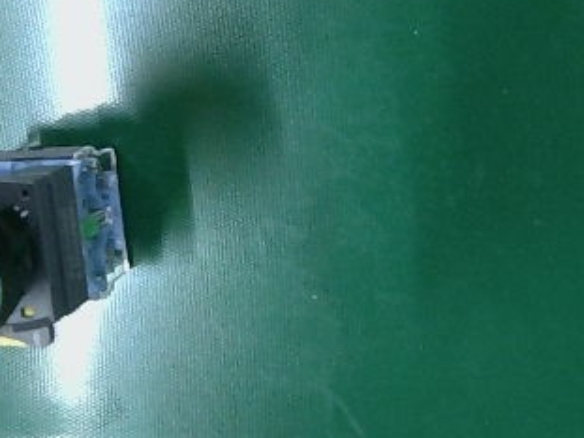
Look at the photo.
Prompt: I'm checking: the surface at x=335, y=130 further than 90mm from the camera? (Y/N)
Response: Y

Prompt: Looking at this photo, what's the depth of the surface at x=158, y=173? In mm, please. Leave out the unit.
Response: 215

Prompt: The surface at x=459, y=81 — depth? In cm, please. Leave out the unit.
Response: 20

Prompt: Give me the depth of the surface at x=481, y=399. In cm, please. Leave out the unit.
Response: 21

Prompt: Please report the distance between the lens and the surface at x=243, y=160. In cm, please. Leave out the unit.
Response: 21

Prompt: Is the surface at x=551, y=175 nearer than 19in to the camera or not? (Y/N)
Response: Y

